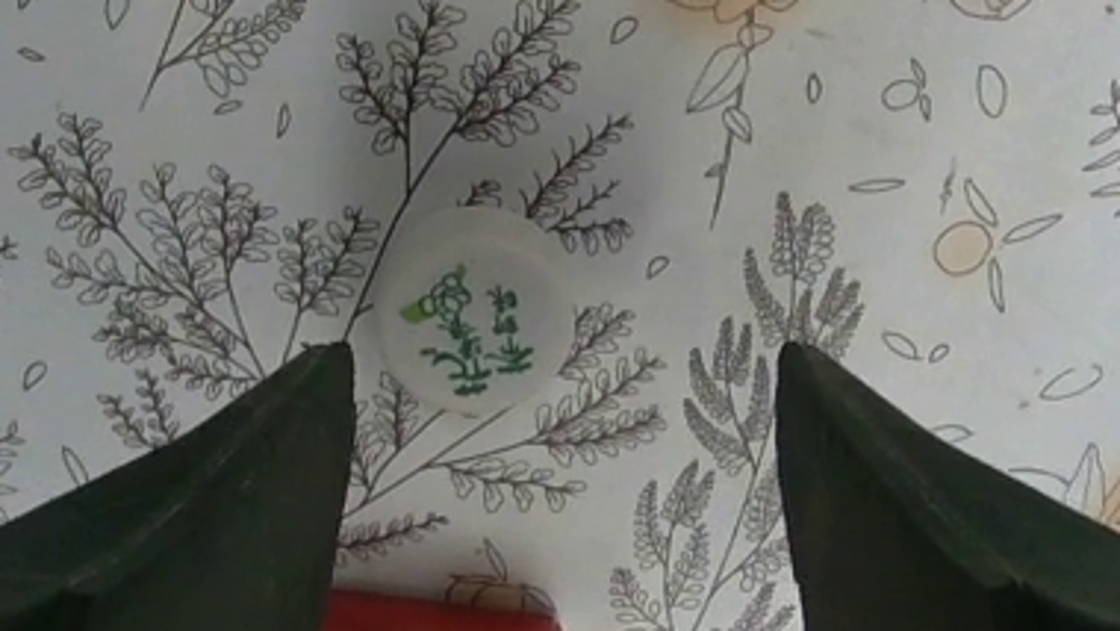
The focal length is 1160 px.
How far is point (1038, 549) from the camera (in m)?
0.082
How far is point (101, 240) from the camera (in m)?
0.172
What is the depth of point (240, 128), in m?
0.167
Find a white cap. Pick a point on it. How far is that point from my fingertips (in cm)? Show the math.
Where the fingertips would meet: at (562, 371), depth ≈ 14.9 cm
White cap: at (476, 311), depth ≈ 18.1 cm
Forward = object depth - fingertip depth = 18.1 - 14.9 = 3.2 cm
Right of the fingertips ≈ -1.4 cm
Down from the fingertips ≈ -0.5 cm
Straight-line distance = √(forward² + right² + down²) = √(3.2² + (-1.4)² + (-0.5)²) = 3.5 cm
